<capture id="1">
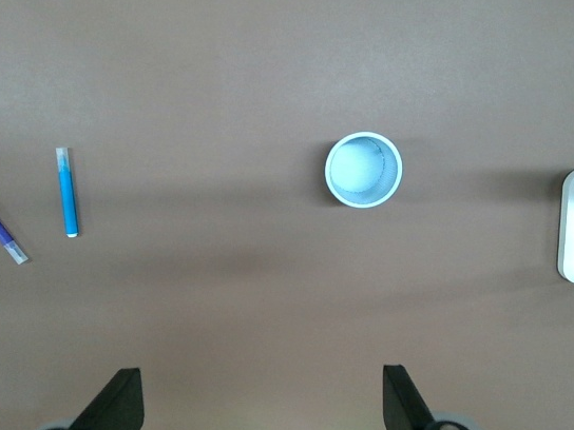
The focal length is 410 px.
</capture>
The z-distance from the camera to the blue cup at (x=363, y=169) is 22.5 in.
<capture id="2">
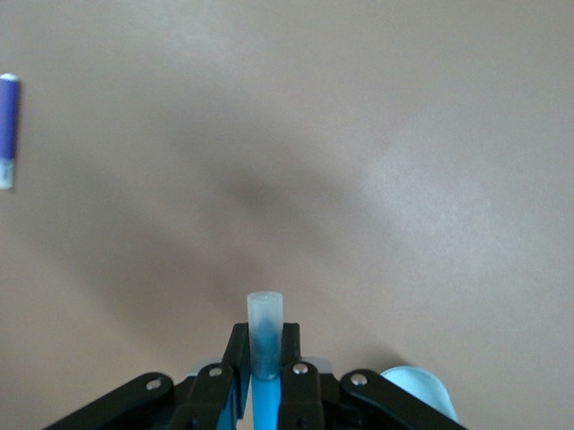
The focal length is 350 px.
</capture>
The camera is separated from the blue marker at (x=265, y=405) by 5.8 in.
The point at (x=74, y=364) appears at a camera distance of 16.6 in.
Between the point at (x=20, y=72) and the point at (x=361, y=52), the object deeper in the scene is the point at (x=20, y=72).
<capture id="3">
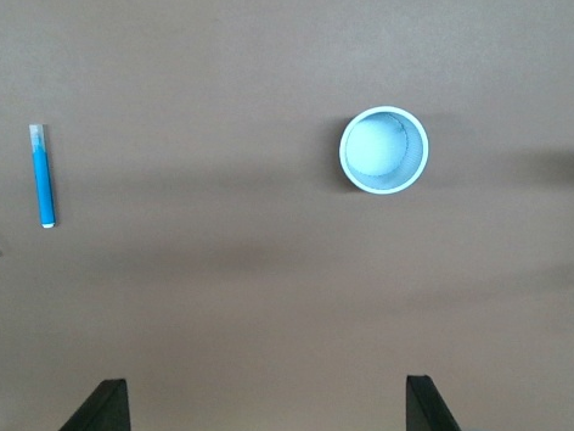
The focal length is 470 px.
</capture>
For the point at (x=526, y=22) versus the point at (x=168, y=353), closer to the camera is the point at (x=526, y=22).
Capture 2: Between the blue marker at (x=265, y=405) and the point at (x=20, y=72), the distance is 18.4 in.
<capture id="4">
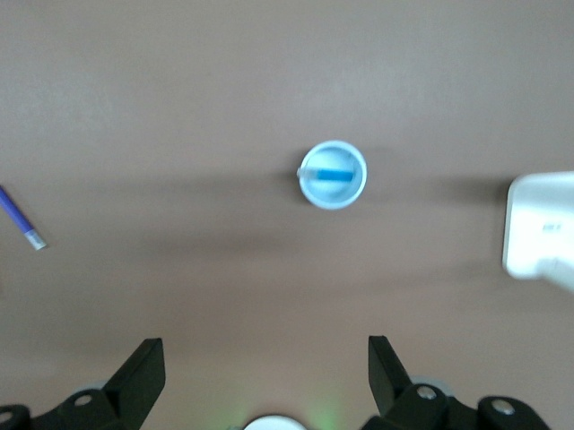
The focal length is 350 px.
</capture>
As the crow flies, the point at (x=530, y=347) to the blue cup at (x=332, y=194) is 18.1 in.
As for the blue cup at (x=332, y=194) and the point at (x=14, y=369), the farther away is the point at (x=14, y=369).
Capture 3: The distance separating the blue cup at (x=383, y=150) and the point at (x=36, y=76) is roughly 17.0 in.
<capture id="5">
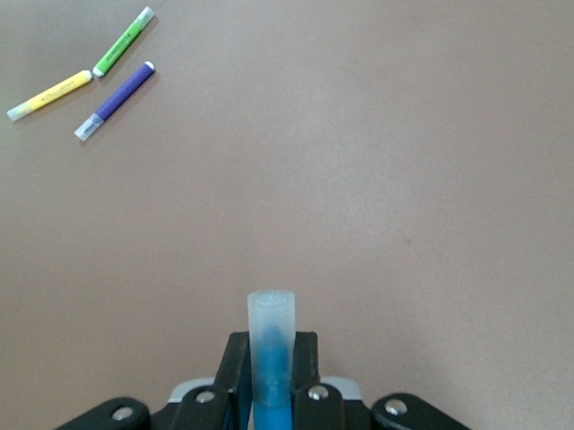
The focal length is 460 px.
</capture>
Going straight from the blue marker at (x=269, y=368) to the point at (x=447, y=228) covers 9.6 in.
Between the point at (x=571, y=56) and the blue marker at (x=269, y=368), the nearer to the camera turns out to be the blue marker at (x=269, y=368).
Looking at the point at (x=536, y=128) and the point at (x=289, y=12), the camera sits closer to the point at (x=536, y=128).
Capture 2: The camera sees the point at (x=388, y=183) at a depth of 13.2 in.
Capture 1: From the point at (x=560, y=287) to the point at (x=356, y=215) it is 12.8 in.
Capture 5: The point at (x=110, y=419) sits 4.3 in from the camera.
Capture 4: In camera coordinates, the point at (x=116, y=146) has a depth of 22.3 in.
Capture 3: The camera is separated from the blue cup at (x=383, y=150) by 22.4 in.
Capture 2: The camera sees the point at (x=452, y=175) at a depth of 12.8 in.
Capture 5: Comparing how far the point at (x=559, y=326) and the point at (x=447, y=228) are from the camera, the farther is the point at (x=447, y=228).
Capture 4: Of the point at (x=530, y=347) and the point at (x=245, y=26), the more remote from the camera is the point at (x=530, y=347).
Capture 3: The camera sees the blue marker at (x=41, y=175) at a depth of 23.5 in.
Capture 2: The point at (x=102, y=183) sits 15.5 in from the camera.
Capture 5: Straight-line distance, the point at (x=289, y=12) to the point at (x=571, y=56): 12.8 in.
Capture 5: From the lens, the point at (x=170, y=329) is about 15.5 in away.
